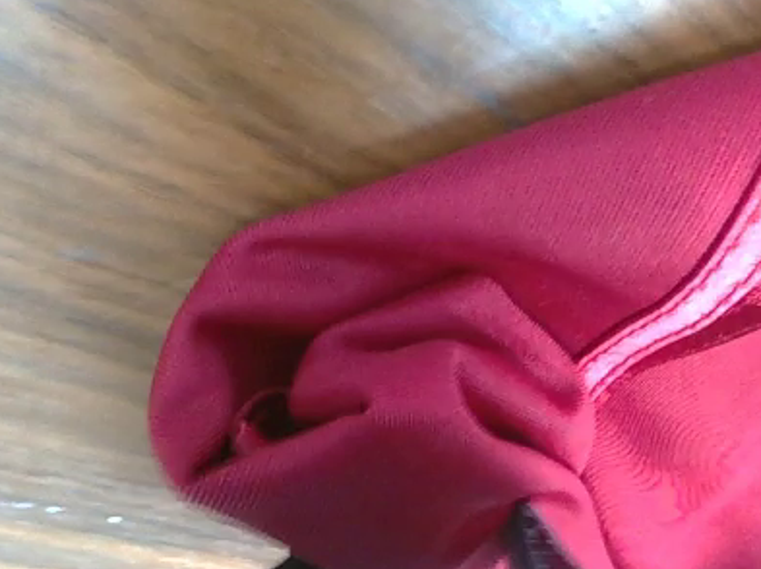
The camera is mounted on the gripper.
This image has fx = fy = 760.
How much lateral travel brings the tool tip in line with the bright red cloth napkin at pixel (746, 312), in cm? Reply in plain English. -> Just about 5.1 centimeters to the right.
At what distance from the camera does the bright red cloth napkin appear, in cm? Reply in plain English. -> 12.2 centimeters from the camera.
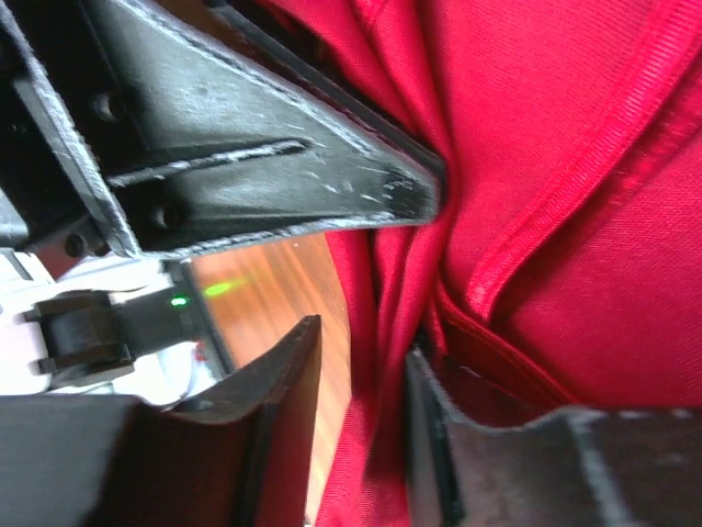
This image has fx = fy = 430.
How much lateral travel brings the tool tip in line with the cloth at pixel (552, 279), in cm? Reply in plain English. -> Just about 4.4 centimeters to the right.
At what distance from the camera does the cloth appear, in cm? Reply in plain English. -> 9.4 centimeters from the camera.
